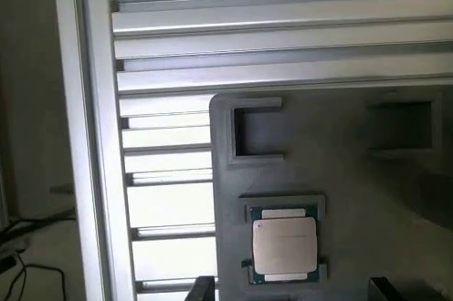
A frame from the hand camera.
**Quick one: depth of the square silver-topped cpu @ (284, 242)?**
Around 23.2 centimeters.

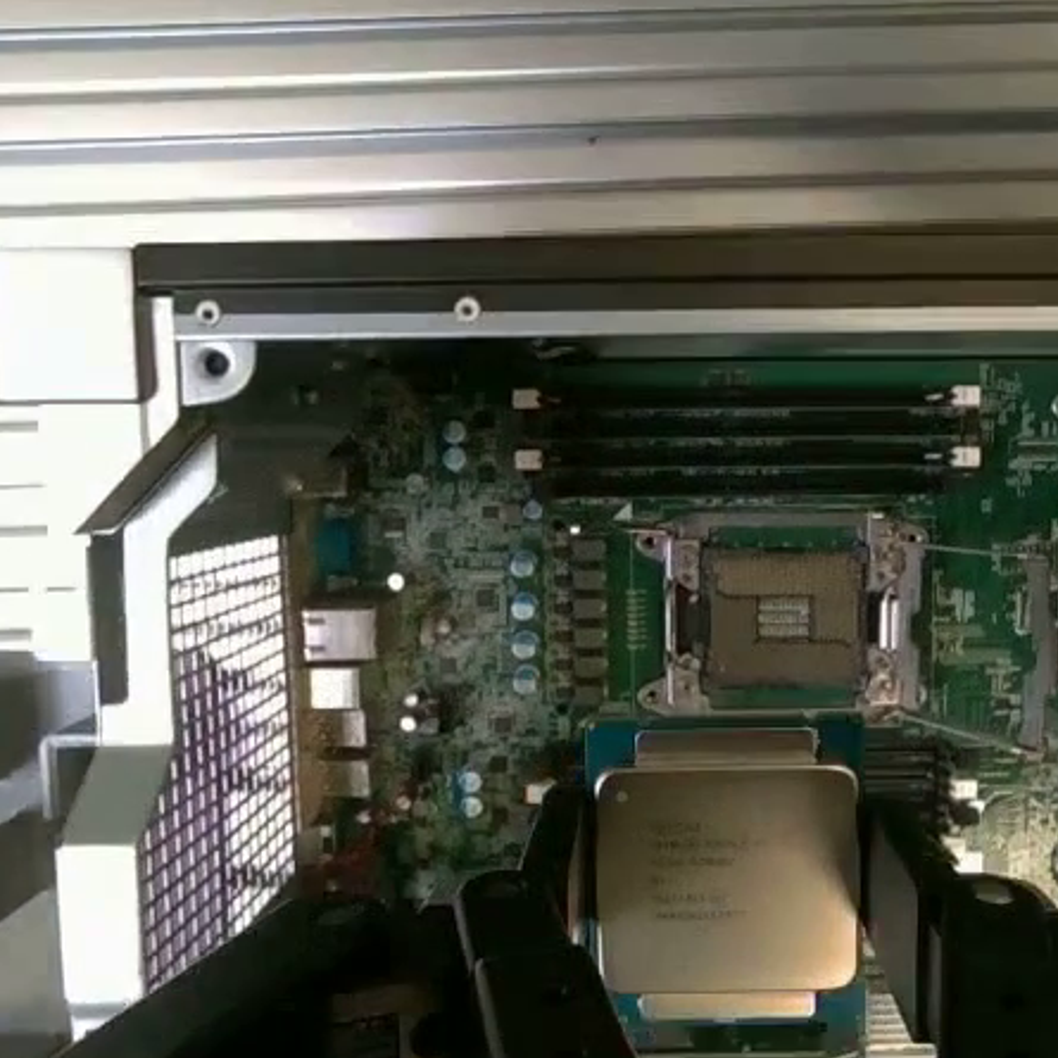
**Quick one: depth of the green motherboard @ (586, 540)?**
Around 33.0 centimeters.

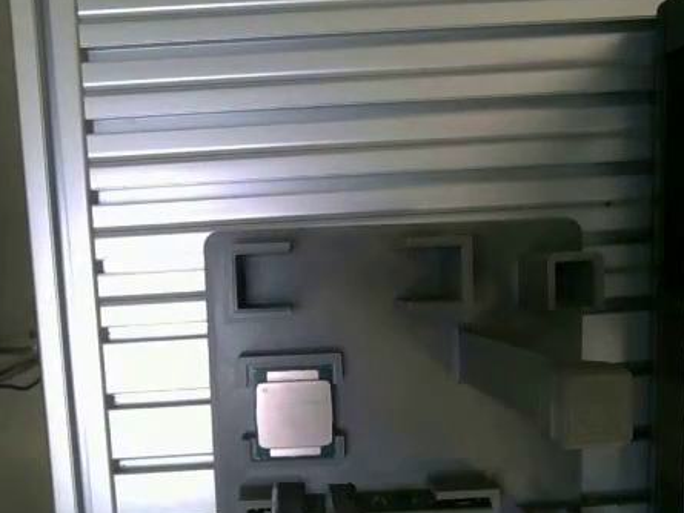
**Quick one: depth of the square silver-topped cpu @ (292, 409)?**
Around 32.9 centimeters.

